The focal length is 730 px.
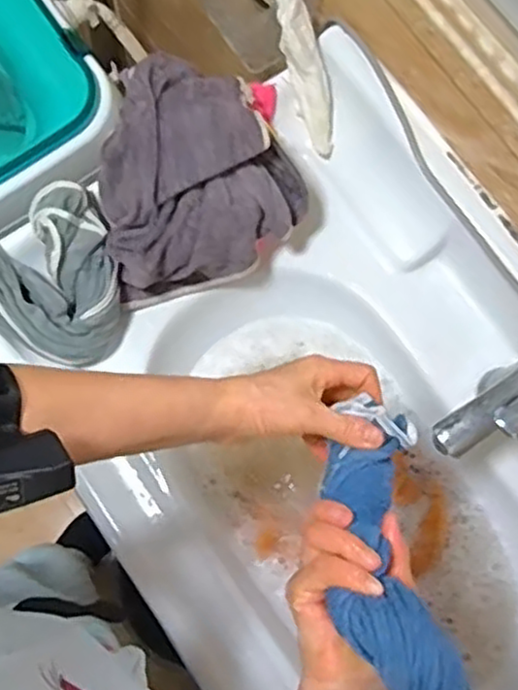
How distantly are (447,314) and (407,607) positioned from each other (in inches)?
16.72

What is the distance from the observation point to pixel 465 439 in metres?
0.612

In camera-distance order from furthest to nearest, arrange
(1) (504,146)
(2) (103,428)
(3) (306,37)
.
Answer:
(3) (306,37), (1) (504,146), (2) (103,428)

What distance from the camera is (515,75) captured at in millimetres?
593

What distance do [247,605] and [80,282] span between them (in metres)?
0.348

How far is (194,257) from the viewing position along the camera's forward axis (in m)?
0.699

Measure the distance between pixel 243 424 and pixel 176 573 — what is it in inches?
10.87

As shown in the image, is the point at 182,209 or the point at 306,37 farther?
the point at 306,37

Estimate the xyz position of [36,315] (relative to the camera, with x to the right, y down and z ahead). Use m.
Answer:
(-0.207, -0.027, 0.672)

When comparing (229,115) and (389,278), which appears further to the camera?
(389,278)

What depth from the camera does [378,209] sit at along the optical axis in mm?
770

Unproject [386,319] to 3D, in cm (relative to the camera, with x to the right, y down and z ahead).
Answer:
(13.7, -2.7, 78.8)

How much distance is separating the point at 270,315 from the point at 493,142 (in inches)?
11.00

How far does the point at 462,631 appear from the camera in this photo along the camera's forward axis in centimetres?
73.6

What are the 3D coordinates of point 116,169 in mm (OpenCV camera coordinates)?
(-130, -160, 668)

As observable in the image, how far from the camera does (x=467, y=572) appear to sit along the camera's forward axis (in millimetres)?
754

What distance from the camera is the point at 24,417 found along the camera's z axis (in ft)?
1.298

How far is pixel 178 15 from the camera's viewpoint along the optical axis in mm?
1155

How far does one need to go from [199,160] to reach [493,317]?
33.9 centimetres

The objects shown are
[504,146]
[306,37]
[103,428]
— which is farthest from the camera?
[306,37]

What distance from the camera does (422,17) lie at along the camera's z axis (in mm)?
650

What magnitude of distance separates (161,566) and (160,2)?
88.9cm

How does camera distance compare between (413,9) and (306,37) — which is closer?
(413,9)
